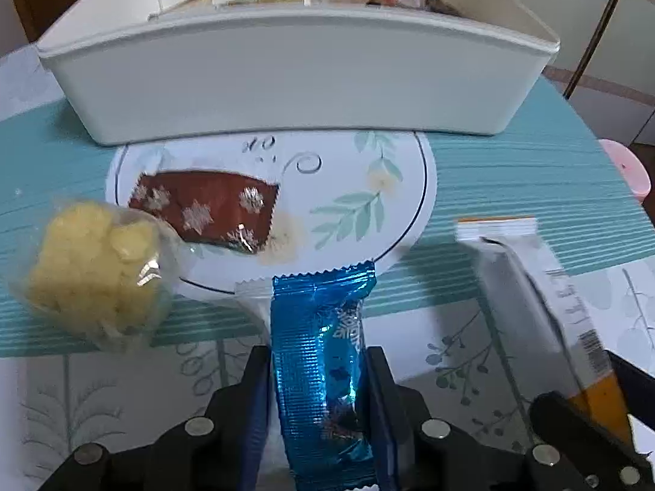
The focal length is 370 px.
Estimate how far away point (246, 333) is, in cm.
16.1
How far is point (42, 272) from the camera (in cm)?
13.7
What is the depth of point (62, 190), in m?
0.20
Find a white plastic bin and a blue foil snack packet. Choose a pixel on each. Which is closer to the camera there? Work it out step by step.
White plastic bin: pixel (261, 67), depth ≈ 17.4 cm
Blue foil snack packet: pixel (314, 312), depth ≈ 11.3 cm
Comparison: 11.3 < 17.4
Closer to the camera: blue foil snack packet
